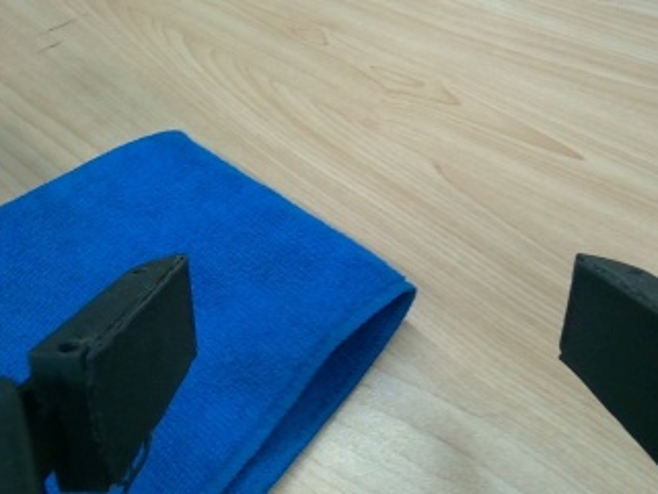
Q: By how much does the camera's distance to the point at (251, 342) exceed its distance to the point at (591, 266) (centimeters)?
A: That's about 7 cm.
Q: By how much does the camera's distance to the cloth at (229, 245) exceed its distance to the point at (159, 468) (centimeters)?
A: That's about 3 cm.
Q: Camera-wise, the point at (165, 81) or the point at (5, 425), which is closer?
A: Closer: the point at (5, 425)
Q: What is the distance between the camera and the point at (173, 93) (centimeters)?
A: That's 27 cm.
Q: What depth does the camera see the point at (239, 128) at (centimeters)?
A: Roughly 25 cm from the viewpoint.
Q: Estimate how far the point at (5, 425) lies from the cloth at (229, 245) in the physical scene. Use centimeters.
A: 11 cm or so.
